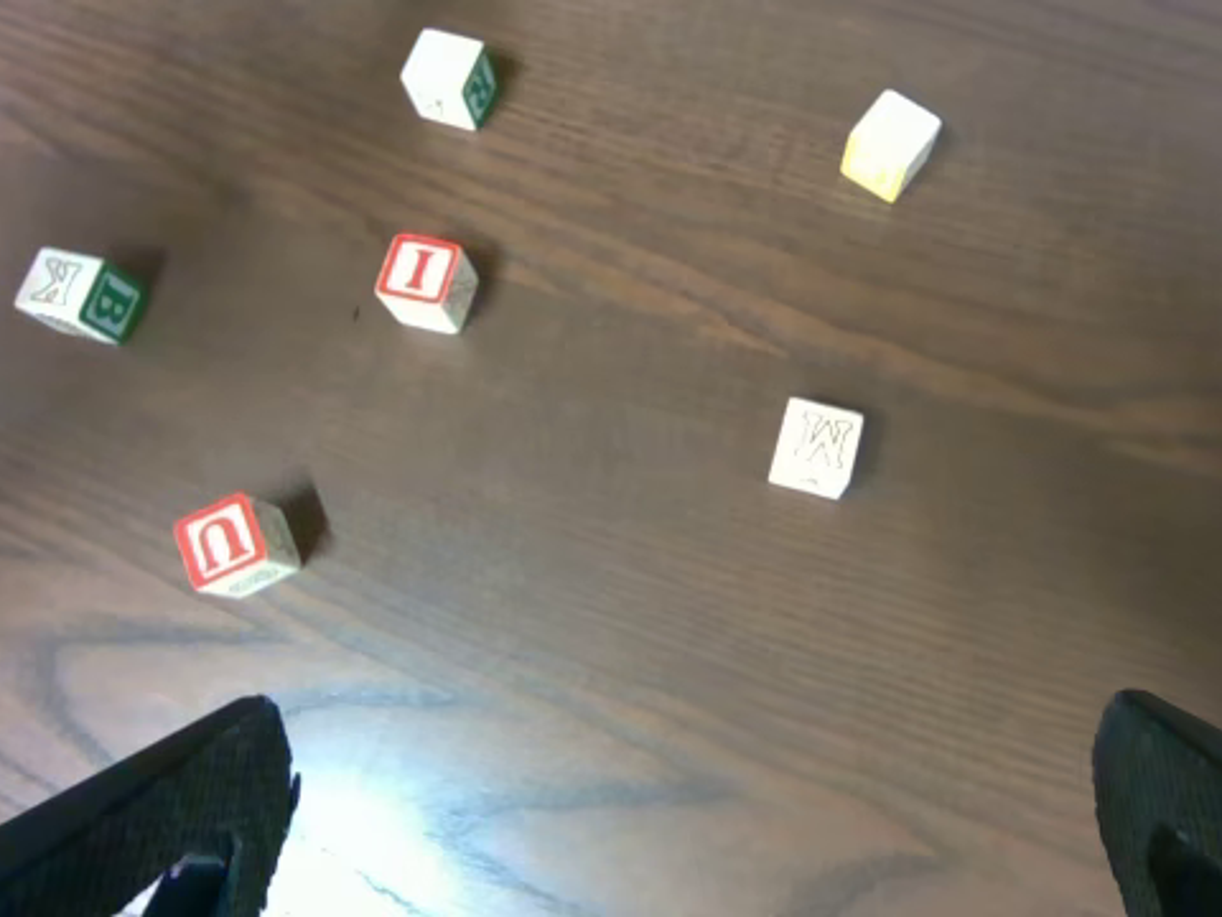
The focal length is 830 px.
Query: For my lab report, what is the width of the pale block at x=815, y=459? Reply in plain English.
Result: Somewhere near 3.0 cm.
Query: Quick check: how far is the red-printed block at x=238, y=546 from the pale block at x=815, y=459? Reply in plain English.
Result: Approximately 22.7 cm.
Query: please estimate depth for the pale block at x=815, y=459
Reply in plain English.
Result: Estimated at 32.3 cm.
